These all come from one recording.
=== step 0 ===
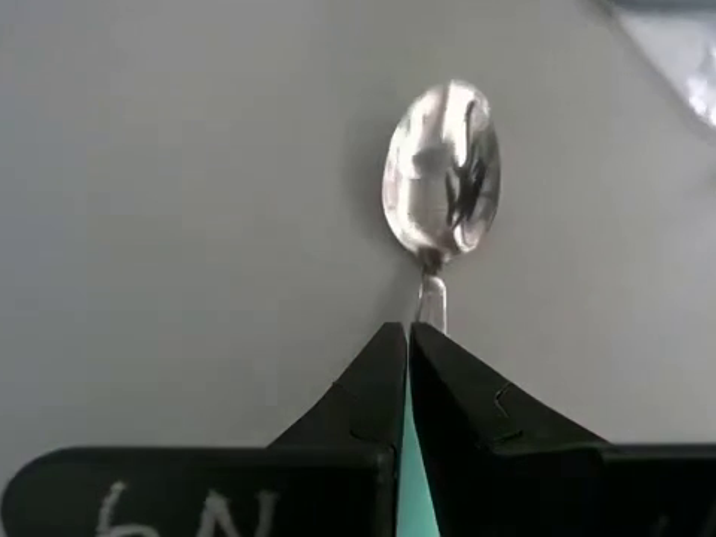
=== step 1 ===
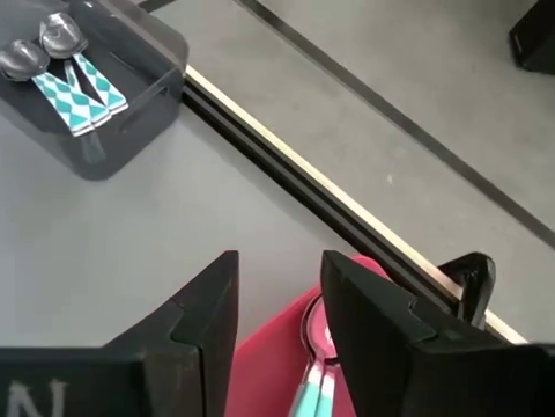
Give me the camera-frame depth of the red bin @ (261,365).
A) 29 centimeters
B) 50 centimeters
A
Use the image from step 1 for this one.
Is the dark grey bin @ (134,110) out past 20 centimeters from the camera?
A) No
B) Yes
B
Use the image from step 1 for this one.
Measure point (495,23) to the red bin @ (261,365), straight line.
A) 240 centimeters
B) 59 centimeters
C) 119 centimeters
A
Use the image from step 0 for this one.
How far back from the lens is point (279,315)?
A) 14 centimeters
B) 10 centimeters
A
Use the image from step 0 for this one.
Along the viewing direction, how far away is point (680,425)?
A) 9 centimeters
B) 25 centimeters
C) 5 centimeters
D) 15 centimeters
D
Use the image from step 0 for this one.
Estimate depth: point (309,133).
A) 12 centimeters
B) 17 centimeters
B
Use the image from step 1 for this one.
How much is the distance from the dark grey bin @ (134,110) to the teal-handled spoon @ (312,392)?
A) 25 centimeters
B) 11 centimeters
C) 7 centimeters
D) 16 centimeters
A
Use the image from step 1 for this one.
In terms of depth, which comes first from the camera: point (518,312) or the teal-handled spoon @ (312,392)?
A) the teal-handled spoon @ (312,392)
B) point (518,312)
A
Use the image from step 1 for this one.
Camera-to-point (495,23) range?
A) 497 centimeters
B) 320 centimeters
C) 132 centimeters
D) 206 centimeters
D
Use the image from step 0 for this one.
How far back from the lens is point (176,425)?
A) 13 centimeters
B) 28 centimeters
A
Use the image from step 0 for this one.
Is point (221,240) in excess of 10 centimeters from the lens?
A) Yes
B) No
A
